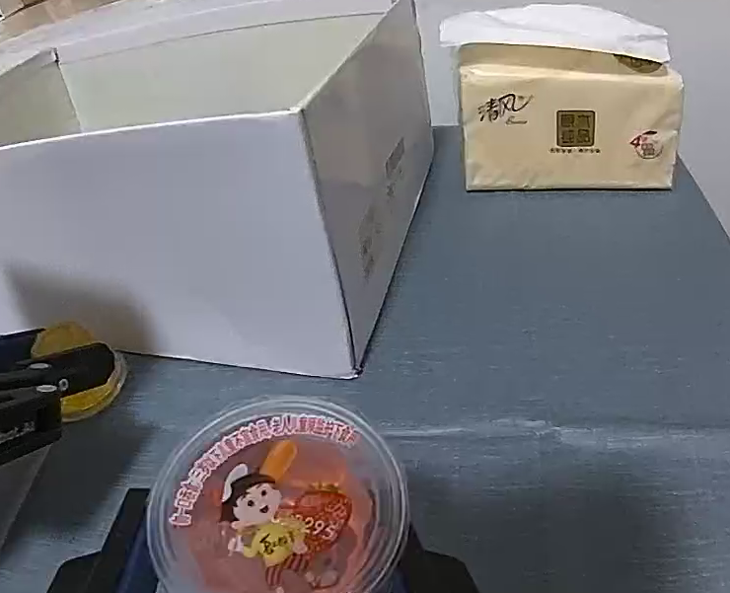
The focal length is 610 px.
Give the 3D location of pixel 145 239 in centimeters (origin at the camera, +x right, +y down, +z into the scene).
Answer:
(-8.6, -2.4, 22.8)

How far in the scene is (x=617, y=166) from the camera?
336 millimetres

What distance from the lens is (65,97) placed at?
0.428 m

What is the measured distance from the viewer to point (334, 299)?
0.741 feet

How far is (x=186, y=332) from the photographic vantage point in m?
0.260

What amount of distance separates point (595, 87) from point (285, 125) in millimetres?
208

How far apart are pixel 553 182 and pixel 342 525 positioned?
0.981ft

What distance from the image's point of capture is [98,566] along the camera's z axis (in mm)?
83

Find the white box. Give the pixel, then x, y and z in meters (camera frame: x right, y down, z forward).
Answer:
(170, 222), at (-0.072, -0.029, 0.219)

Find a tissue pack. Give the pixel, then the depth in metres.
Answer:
[567,113], 0.321 metres

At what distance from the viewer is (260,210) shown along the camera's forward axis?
0.206 meters

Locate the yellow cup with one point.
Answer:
(91, 398)

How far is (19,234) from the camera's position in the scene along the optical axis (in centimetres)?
24.5

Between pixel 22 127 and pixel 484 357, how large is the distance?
0.364 m

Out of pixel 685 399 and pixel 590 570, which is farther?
pixel 685 399

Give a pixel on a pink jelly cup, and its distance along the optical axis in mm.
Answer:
(276,516), 98 mm

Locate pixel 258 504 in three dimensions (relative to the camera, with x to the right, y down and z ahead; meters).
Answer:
(-0.018, 0.036, 0.100)

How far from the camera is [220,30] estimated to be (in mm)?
371

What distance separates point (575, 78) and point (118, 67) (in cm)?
31.6

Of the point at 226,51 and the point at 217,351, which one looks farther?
the point at 226,51

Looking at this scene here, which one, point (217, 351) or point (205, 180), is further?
point (217, 351)
